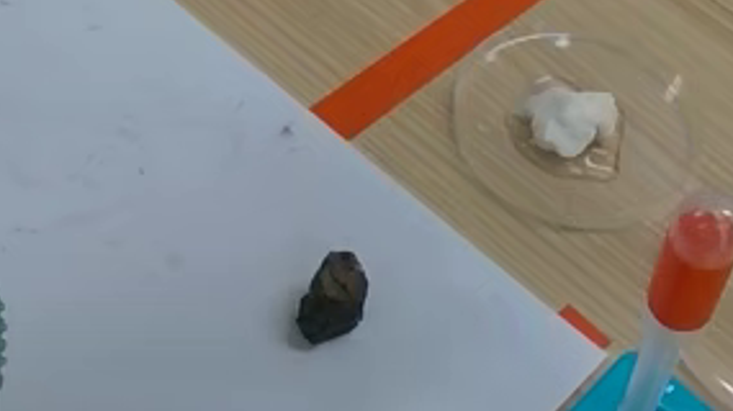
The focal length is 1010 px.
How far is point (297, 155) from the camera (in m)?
0.350
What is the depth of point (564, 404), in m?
0.316
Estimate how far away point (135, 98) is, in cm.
35.2
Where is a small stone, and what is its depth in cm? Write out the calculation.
Pixel: (333, 299)
Opposite edges: (308, 346), (359, 259)
Span in pixels = √((359 - 308)² + (346 - 259)²) = 101 px
Real span ≈ 3.1 cm
Distance = focal length × real span / span in pixels = 1010 × 3.1 / 101 = 31.0 cm
